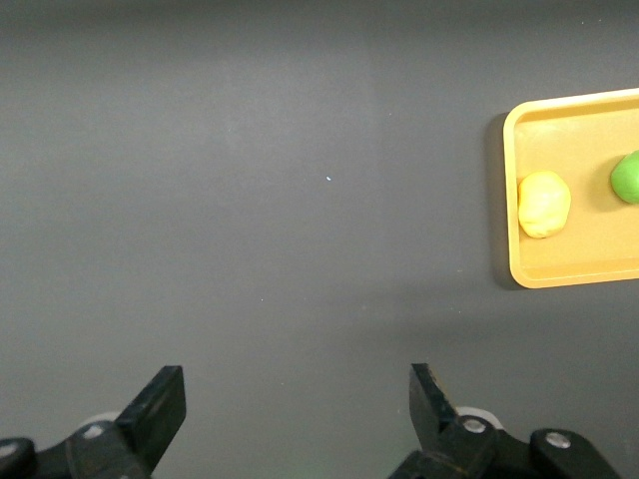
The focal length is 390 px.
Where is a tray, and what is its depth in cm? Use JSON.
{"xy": [575, 137], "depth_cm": 55.2}
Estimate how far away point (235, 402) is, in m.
0.644
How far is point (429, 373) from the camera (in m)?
0.141
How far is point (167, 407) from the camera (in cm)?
13.5
